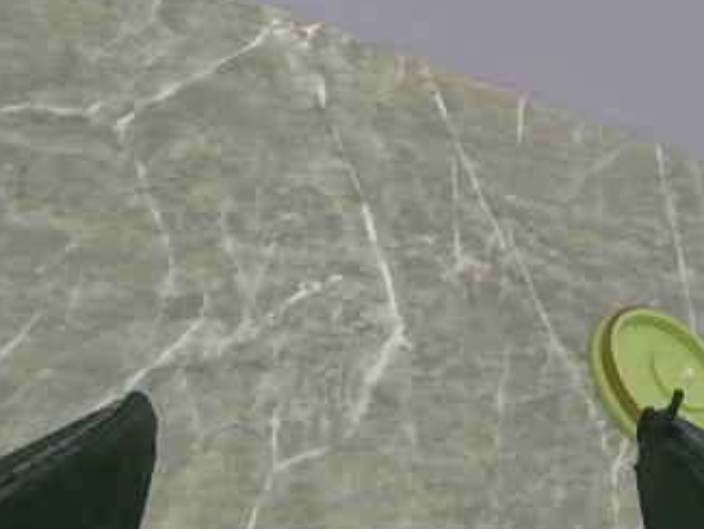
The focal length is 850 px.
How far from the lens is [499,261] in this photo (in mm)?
532

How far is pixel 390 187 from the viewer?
0.529 metres

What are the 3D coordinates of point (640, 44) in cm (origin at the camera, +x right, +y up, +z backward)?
(22.7, 17.3, -66.0)

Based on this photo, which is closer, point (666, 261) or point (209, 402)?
point (209, 402)

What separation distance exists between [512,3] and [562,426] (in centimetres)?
32.0

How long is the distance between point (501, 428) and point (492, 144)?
244mm

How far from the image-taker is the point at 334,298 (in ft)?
1.471

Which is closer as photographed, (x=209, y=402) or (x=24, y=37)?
(x=209, y=402)

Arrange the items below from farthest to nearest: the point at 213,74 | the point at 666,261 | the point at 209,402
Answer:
the point at 666,261, the point at 213,74, the point at 209,402

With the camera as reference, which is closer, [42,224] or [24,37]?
[42,224]

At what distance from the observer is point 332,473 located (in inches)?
14.93

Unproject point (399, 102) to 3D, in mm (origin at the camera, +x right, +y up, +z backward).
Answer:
(34, 110, -592)

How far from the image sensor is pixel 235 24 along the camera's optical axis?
561 mm

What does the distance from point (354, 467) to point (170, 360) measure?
0.096 metres

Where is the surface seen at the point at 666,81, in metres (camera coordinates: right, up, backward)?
(0.259, 0.151, -0.689)

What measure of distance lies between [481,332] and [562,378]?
2.22 inches

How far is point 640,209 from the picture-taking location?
65.2cm

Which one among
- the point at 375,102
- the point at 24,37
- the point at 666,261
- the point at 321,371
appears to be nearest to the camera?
the point at 321,371

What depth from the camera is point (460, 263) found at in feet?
1.681

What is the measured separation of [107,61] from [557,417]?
31.8cm

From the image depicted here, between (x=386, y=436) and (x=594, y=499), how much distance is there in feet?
0.412

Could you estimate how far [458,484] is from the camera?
0.406 m

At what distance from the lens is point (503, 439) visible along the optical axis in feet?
1.435
